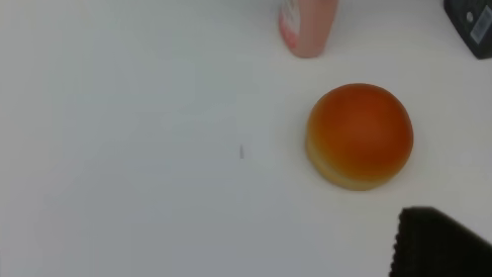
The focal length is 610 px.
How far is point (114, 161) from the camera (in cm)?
42.7
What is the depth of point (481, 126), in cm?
44.5
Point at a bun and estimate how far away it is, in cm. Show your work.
Location: (359, 127)
Opposite edges: (306, 136), (412, 136)
Apparent size = 412 - 306 = 106 px
Actual size ≈ 6.5 cm
Distance from the camera = focal length · actual size / apparent size = 610 · 6.5 / 106 = 37.4 cm
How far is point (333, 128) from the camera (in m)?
0.392
